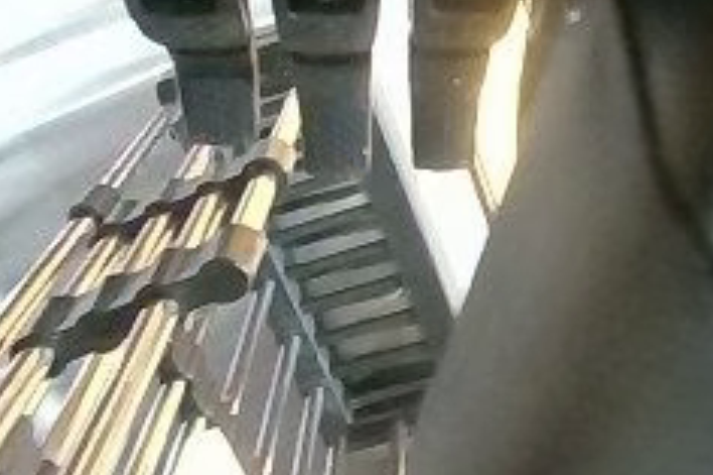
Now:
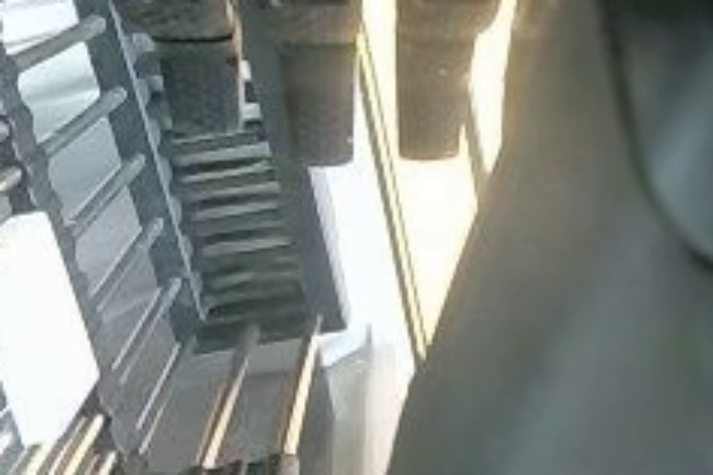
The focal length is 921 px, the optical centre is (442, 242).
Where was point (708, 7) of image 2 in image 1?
on the gripper
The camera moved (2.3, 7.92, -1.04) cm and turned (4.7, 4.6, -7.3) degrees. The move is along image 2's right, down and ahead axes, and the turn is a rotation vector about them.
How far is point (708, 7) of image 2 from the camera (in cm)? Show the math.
In image 1: it moves with the camera, so can't triangulate
Estimated depth: about 4.9 cm
